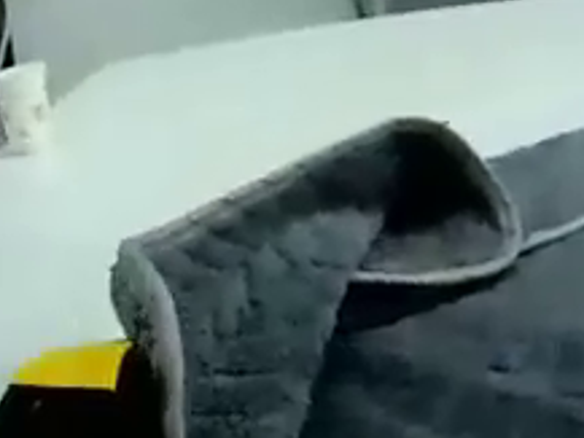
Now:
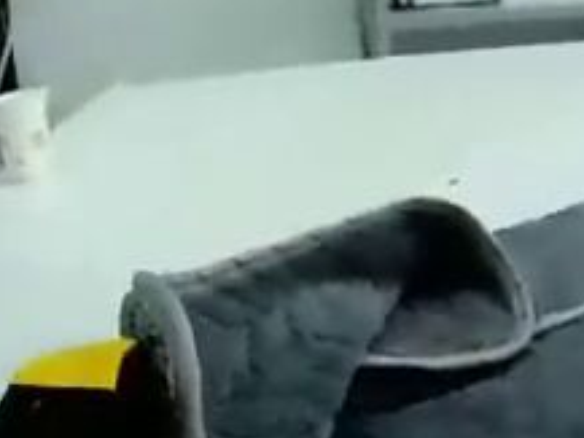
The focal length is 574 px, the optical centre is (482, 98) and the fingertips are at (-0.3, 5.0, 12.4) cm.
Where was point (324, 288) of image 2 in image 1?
[315, 219]
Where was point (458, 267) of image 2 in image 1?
[445, 189]
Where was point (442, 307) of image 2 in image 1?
[431, 231]
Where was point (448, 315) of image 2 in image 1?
[436, 237]
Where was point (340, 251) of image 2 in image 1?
[326, 179]
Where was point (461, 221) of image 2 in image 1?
[445, 140]
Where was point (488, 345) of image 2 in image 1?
[473, 262]
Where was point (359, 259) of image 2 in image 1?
[345, 186]
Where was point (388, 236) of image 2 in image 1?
[372, 159]
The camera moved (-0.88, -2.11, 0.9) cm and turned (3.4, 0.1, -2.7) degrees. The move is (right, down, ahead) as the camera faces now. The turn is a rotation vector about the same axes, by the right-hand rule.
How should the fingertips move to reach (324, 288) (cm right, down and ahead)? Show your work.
Match in image 1: (315, 219)
Lens distortion: too large to triangulate
Depth by eye ≈ 22.6 cm
Right of the camera ≈ -6.7 cm
Down from the camera ≈ 8.1 cm
From the fingertips = (right, down, depth) − fingertips = (-6.7, 8.1, 22.6) − (-0.3, 5.0, 12.4) = (-6.4, 3.1, 10.2) cm
Between the fingers? no
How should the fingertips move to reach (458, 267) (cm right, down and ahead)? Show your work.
Match in image 1: (445, 189)
Lens distortion: too large to triangulate
Depth by eye ≈ 25.9 cm
Right of the camera ≈ -1.1 cm
Down from the camera ≈ 7.9 cm
From the fingertips = (right, down, depth) − fingertips = (-1.1, 7.9, 25.9) − (-0.3, 5.0, 12.4) = (-0.8, 2.9, 13.5) cm
Between the fingers? no
